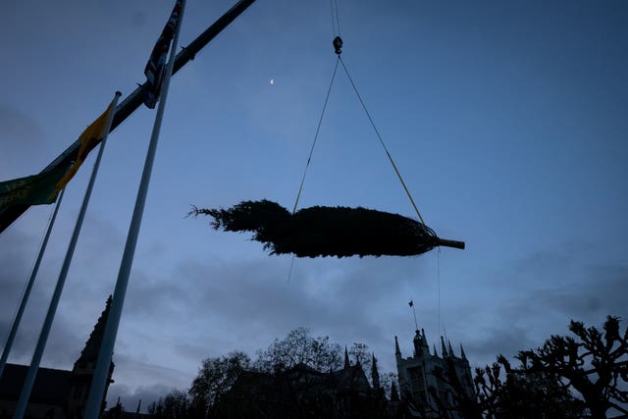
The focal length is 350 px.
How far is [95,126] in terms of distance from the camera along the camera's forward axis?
15.9m

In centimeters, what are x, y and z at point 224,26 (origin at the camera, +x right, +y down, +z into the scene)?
(-460, -941, 1797)

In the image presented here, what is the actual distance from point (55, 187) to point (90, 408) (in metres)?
14.3

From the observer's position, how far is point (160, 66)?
10.8 meters

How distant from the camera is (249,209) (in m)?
8.49

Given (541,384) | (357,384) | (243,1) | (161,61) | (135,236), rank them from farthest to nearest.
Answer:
(357,384) > (541,384) > (243,1) > (161,61) > (135,236)

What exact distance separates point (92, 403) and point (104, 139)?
1220cm

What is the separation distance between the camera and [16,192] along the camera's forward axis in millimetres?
15367

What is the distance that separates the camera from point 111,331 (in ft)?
19.1

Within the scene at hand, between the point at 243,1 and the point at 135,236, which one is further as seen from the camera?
the point at 243,1

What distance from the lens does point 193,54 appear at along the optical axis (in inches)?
703

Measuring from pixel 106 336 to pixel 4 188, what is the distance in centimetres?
1389

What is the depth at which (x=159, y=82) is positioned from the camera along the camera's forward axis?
427 inches

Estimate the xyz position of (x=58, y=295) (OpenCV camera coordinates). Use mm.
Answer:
(-9436, 3187, 12938)

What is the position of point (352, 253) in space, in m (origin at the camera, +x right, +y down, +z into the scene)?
(0.84, 0.96, 7.60)

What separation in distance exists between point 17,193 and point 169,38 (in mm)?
10623

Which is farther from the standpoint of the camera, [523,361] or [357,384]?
[357,384]

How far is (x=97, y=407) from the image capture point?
5.38m

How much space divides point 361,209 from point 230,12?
15681 mm

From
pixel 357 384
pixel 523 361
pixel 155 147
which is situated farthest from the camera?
pixel 357 384

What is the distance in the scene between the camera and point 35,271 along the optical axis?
52.5ft

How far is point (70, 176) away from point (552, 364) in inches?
787

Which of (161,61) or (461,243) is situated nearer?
(461,243)
